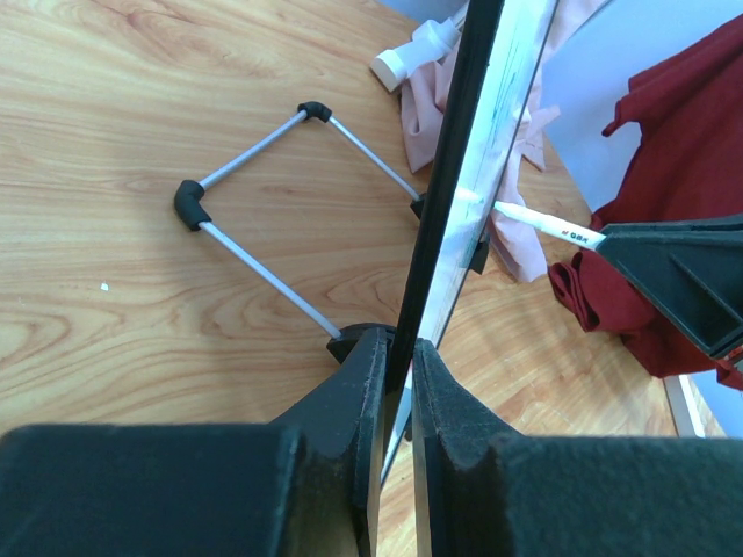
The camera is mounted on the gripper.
* **fingertips to the white marker @ x=561, y=231 along approach axis:** 12.0 cm
* **the white marker @ x=561, y=231 left or right of hand:** right
